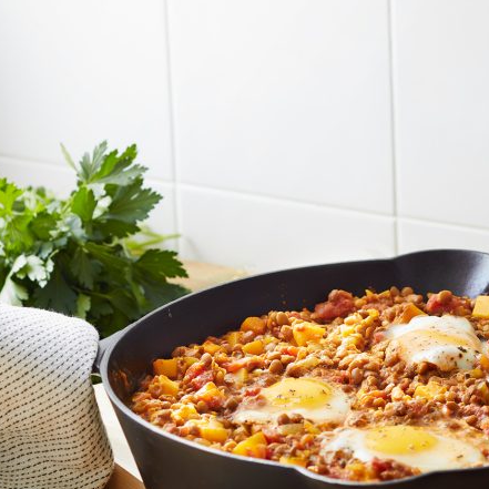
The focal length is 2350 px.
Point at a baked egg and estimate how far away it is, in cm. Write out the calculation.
Pixel: (408, 446)
Opposite edges: (325, 439), (482, 451)
Apparent size = sqrt((482 - 325)^2 + (451 - 439)^2) = 157 px
Real size: about 8.0 cm
Distance = focal length * real size / apparent size = 2350 * 8.0 / 157 = 119.7 cm
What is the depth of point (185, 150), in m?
1.74
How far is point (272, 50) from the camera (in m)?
1.66
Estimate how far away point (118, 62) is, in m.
1.76
